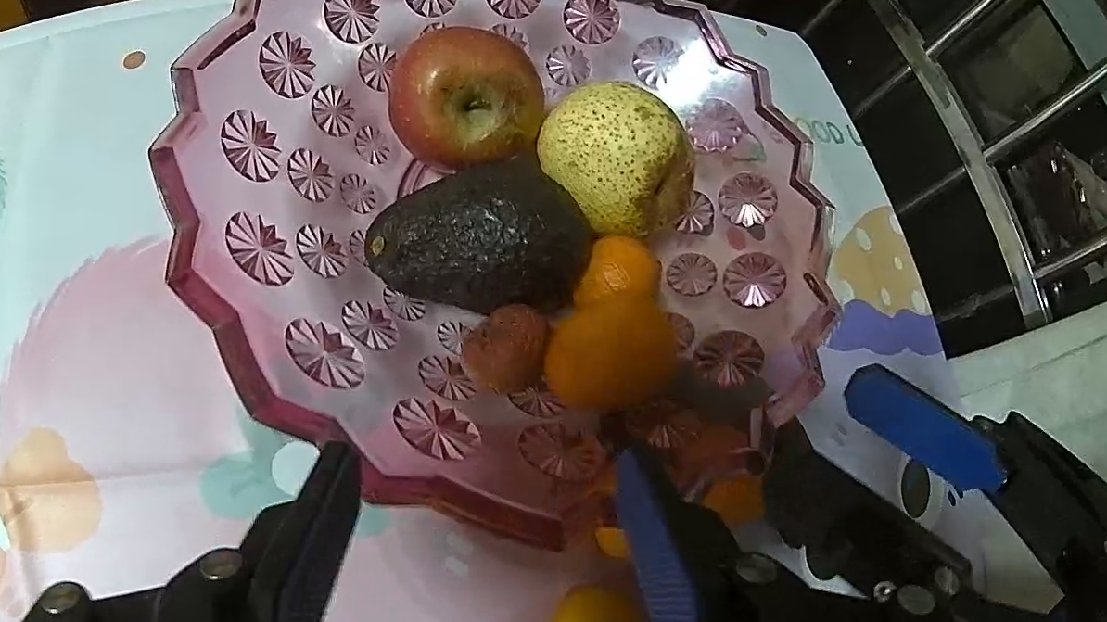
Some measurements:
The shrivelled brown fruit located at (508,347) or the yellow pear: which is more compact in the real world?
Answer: the shrivelled brown fruit
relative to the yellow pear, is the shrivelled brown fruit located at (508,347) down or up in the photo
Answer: down
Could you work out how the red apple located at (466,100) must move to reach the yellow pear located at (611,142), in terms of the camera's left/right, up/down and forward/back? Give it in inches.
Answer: 2.2 inches to the right / 0.8 inches down / 0.4 inches back
